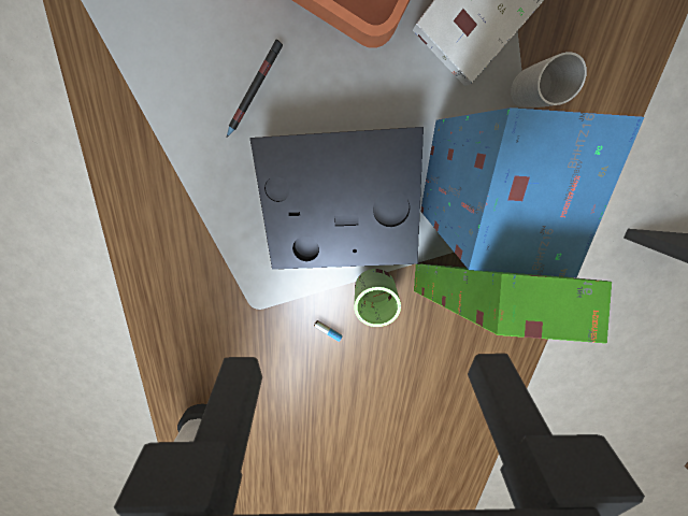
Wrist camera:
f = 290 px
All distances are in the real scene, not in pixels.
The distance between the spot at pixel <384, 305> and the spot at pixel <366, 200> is 0.16 m.
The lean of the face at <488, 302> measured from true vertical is 0°.
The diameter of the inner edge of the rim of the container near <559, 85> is 0.04 m.
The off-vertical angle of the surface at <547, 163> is 90°.
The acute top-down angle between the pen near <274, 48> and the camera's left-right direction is 52°.
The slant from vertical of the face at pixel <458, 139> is 0°.
